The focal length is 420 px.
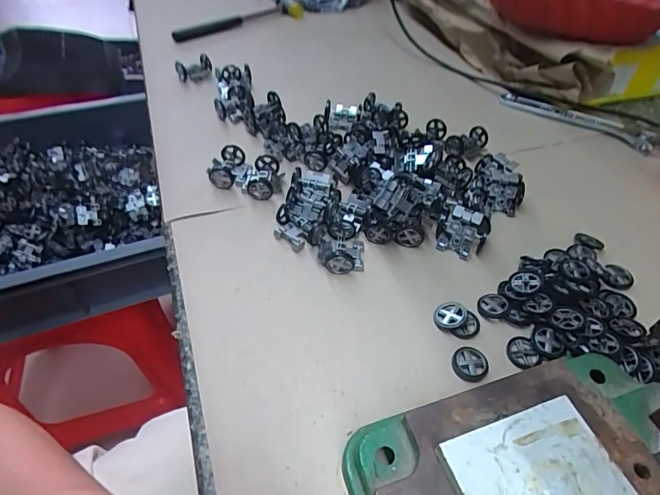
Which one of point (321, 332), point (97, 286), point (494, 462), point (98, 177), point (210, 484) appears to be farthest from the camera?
point (98, 177)

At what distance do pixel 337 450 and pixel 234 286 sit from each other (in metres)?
0.166

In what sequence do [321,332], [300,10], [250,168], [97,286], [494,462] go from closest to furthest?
[494,462]
[321,332]
[250,168]
[97,286]
[300,10]

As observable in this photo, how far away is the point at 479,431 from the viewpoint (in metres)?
0.251

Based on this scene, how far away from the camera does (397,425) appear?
27.3cm

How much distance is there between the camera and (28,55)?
1128mm

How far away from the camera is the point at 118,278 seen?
60.2cm

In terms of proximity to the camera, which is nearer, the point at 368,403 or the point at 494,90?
the point at 368,403

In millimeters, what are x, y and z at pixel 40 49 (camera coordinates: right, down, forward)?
(-782, -533, 1125)

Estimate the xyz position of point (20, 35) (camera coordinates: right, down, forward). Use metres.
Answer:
(-0.839, -0.574, 1.131)

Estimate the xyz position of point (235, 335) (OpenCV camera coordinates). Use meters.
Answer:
(-0.078, 0.073, 0.344)

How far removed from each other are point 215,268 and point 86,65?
100.1 cm

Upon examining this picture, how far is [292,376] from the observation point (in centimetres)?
32.3

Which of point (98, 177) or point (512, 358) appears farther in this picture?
point (98, 177)

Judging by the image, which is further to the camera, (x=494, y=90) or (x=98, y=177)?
(x=98, y=177)

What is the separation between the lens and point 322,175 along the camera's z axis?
1.537 ft

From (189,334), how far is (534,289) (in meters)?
0.295

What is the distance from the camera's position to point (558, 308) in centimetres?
35.5

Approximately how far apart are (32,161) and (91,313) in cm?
33.0

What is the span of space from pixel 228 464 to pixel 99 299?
1.414 feet

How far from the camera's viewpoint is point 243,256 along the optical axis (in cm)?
40.1

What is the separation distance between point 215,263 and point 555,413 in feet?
0.975

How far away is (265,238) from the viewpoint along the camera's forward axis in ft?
1.354
